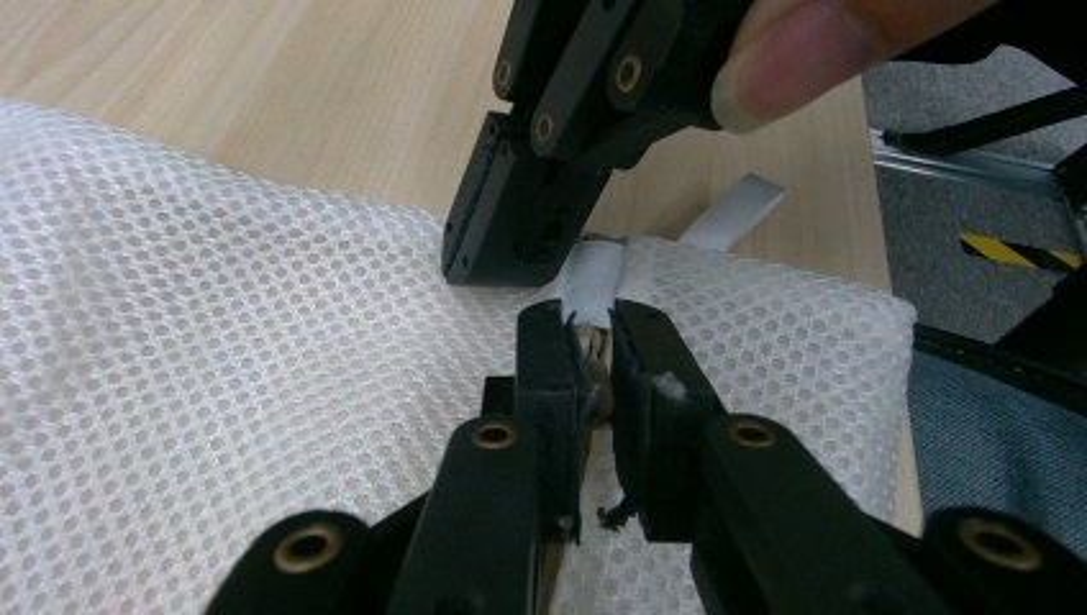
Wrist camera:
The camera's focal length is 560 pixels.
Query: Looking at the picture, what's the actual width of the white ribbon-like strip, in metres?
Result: 0.012
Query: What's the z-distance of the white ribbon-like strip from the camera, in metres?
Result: 0.141
